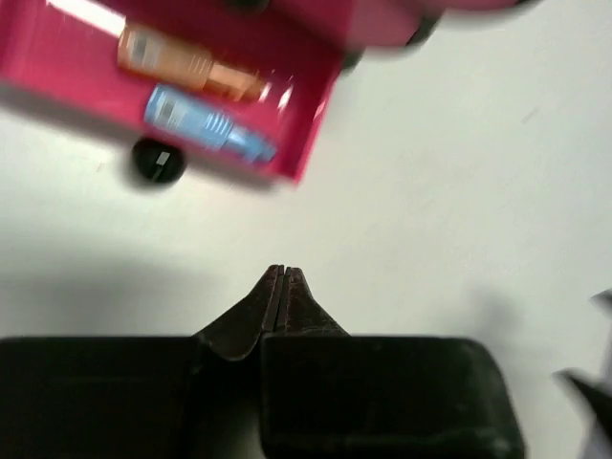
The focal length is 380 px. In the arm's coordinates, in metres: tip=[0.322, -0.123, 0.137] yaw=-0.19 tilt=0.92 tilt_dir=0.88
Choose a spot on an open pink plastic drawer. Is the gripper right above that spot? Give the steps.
Open pink plastic drawer: pixel (57, 72)
Going straight down, the gripper lands at: (195, 239)
Offset right in the picture ≈ -0.074 m
Offset up in the picture ≈ 0.097 m
Picture right, in the arm's axes = (cos(yaw), sin(yaw)) = (cos(-0.19), sin(-0.19)) = (0.982, -0.189)
Picture up, in the arm's axes = (-sin(yaw), cos(yaw)) = (0.189, 0.982)
Move = offset right · picture right + offset up · picture up = -0.074 · (0.982, -0.189) + 0.097 · (0.189, 0.982) = (-0.054, 0.109) m
Goal = tip + move = (0.322, -0.123) + (-0.054, 0.109) = (0.268, -0.014) m
Distance to move = √((-0.054)² + 0.109²) = 0.122 m
Lined up (within 0.02 m)? 0.122 ≥ 0.02, so no
